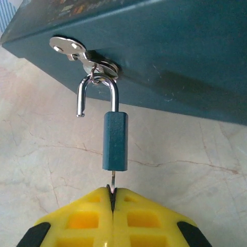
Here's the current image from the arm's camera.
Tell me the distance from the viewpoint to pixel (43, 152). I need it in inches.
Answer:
7.1 inches
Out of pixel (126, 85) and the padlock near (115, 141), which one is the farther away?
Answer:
pixel (126, 85)
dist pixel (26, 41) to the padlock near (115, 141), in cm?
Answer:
7.6 centimetres
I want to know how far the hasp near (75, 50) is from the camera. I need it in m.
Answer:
0.089 metres
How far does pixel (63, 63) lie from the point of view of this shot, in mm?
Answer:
118 millimetres
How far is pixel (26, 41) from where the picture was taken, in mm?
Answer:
107 millimetres
